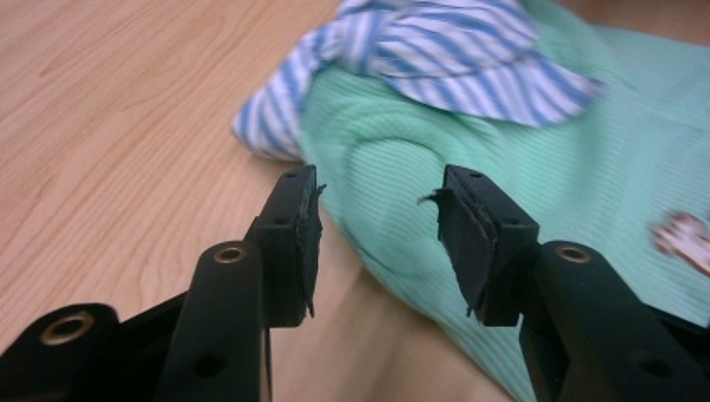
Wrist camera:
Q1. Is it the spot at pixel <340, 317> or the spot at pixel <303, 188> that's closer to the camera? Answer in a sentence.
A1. The spot at pixel <340, 317> and the spot at pixel <303, 188> differ in depth, and the closer of them is the spot at pixel <303, 188>.

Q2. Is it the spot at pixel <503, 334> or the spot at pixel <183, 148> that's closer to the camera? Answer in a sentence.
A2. The spot at pixel <503, 334> and the spot at pixel <183, 148> differ in depth, and the closer of them is the spot at pixel <503, 334>.

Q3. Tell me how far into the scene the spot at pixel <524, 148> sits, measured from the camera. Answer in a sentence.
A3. Relative to the camera, the spot at pixel <524, 148> sits at a depth of 14.3 cm.

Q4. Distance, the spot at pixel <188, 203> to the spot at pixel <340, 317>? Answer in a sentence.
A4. The spot at pixel <188, 203> and the spot at pixel <340, 317> sit about 8.0 cm from each other.

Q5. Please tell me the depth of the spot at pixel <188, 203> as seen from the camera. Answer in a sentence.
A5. In camera coordinates, the spot at pixel <188, 203> has a depth of 15.1 cm.

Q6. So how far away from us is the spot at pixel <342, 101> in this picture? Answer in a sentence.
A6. Measured from the camera, the spot at pixel <342, 101> is 14.6 cm away.

